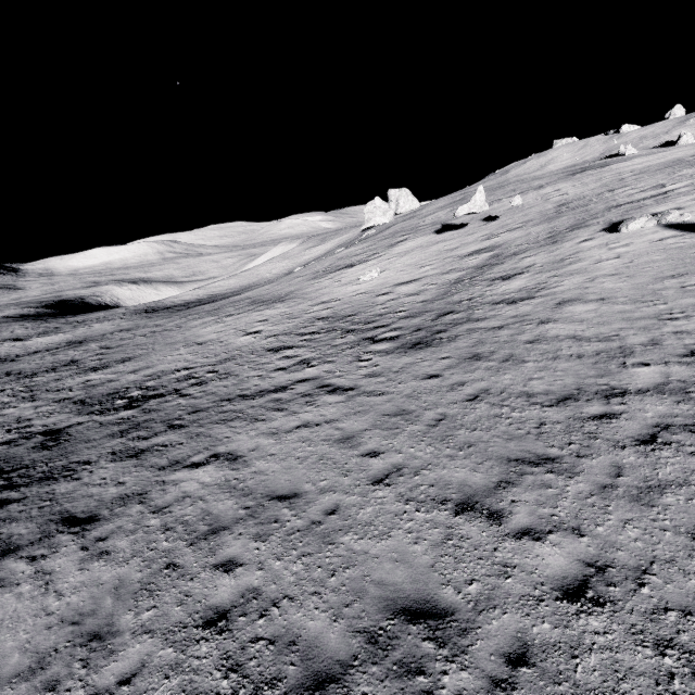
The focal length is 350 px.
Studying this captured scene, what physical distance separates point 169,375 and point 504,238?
83.2ft

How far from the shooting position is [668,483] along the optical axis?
6.37m

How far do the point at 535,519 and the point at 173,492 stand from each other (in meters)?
9.03

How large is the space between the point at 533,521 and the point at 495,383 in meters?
5.19

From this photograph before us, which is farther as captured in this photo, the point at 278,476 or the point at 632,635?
the point at 278,476

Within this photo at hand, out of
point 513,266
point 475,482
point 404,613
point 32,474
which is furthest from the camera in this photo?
point 513,266

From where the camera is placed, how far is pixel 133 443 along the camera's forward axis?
1315cm

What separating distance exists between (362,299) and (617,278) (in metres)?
14.6

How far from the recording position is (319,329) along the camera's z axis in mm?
21391

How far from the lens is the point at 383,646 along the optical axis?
5.05 metres

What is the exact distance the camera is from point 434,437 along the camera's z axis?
9.32 meters

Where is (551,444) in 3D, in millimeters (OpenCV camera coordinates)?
(4701, 2244, 8023)

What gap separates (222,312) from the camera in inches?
1479

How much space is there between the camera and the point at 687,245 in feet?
51.0

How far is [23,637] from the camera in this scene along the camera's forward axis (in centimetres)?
650

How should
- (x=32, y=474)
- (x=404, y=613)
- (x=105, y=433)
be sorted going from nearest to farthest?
(x=404, y=613) < (x=32, y=474) < (x=105, y=433)

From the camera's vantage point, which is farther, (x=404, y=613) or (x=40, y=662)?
(x=40, y=662)

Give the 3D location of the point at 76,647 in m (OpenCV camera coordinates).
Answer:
(-4.75, 5.27, 6.10)

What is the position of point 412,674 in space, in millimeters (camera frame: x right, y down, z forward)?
(867, 4394, 4664)

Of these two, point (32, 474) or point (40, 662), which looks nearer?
point (40, 662)

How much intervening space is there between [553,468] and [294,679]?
19.8ft

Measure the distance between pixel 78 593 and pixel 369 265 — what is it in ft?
103

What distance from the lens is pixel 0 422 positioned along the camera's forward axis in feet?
61.8
